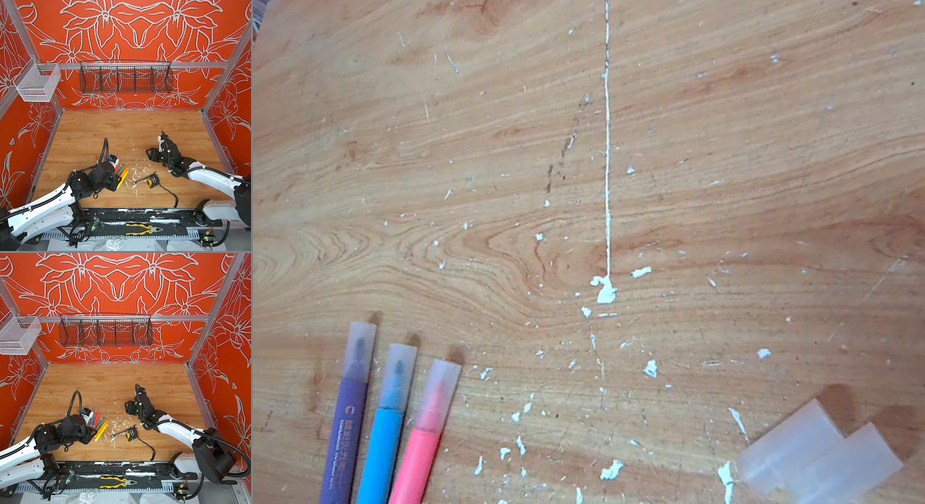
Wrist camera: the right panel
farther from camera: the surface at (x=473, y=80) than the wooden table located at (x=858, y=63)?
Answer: yep
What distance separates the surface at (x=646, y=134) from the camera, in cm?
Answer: The surface at (x=646, y=134) sits about 26.2 centimetres away.
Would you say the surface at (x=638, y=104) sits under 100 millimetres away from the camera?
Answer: nope
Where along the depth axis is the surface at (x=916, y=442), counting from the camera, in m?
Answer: Its depth is about 0.157 metres.
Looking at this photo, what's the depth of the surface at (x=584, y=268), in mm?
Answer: 260 millimetres.
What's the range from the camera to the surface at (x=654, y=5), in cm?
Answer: Looks like 28.5 centimetres.
